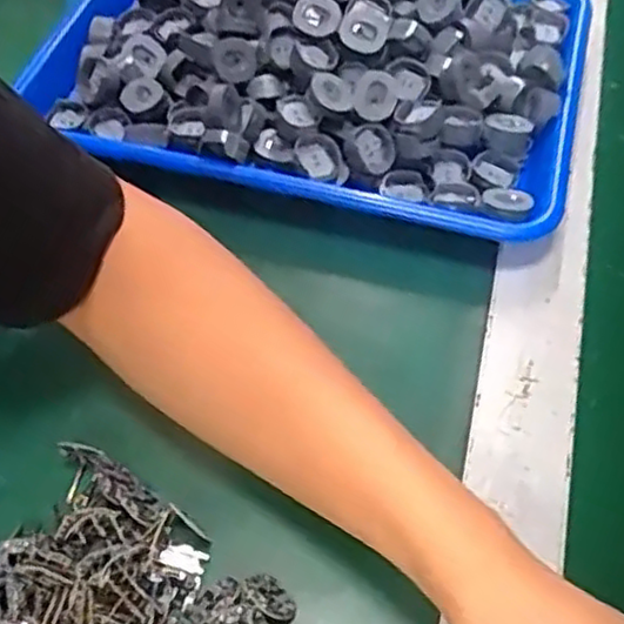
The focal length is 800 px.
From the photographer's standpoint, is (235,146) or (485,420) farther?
(235,146)

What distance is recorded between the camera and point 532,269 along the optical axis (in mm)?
447

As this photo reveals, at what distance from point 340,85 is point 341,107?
17 millimetres

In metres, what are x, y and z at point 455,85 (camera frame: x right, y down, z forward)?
(0.087, -0.137, 0.492)

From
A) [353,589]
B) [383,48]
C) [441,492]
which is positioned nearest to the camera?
[441,492]

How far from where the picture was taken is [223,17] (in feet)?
1.725

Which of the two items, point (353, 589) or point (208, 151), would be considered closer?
point (353, 589)

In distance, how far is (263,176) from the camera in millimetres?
454

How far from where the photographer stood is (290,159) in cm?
46.5

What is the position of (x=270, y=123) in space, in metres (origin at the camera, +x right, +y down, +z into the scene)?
(-0.024, -0.111, 0.482)

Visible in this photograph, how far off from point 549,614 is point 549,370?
0.553ft

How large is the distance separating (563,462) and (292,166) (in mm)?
220

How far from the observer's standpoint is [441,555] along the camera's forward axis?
0.925ft

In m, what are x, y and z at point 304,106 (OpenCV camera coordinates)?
(-0.004, -0.120, 0.476)

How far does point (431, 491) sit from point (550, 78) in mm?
311

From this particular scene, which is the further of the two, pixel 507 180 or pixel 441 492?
pixel 507 180

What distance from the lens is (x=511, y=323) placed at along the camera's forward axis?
42.4cm

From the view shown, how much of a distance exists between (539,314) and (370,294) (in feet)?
0.308

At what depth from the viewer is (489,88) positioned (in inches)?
19.34

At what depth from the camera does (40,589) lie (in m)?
0.323

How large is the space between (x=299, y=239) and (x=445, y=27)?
0.168 metres

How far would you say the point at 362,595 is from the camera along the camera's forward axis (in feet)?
1.119

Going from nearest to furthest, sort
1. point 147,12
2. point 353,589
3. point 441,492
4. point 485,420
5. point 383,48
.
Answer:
point 441,492 → point 353,589 → point 485,420 → point 383,48 → point 147,12
